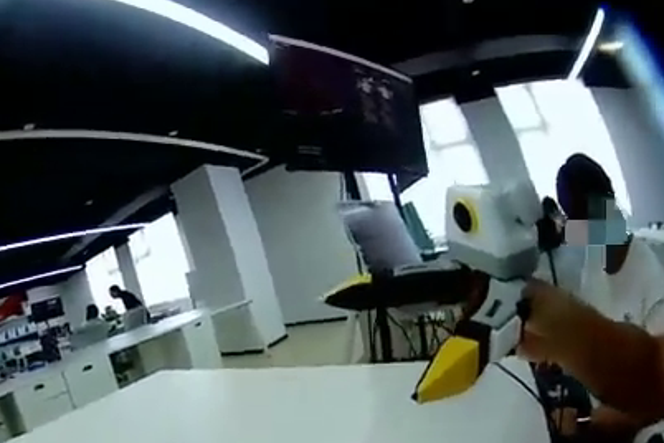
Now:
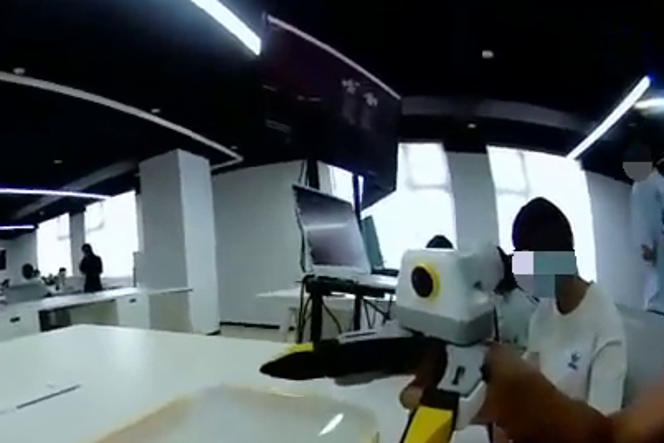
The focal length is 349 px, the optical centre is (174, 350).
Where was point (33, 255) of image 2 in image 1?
[88, 294]
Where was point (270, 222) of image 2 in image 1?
[313, 220]
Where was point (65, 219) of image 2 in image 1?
[110, 252]
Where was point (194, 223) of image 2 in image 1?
[238, 234]
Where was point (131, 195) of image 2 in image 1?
[170, 218]
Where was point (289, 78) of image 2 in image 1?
[310, 96]
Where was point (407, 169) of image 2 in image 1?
[428, 132]
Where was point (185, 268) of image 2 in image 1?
[240, 279]
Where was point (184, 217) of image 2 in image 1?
[227, 230]
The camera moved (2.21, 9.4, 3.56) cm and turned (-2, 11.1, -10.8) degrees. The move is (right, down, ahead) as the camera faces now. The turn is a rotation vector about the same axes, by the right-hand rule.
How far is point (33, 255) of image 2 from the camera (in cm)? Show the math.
Match in image 1: (88, 294)
Lens distortion: too large to triangulate
Estimated depth ≈ 565.0 cm
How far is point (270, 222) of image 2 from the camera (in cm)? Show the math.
Match in image 1: (313, 220)
Lens distortion: too large to triangulate
Estimated depth ≈ 462.0 cm
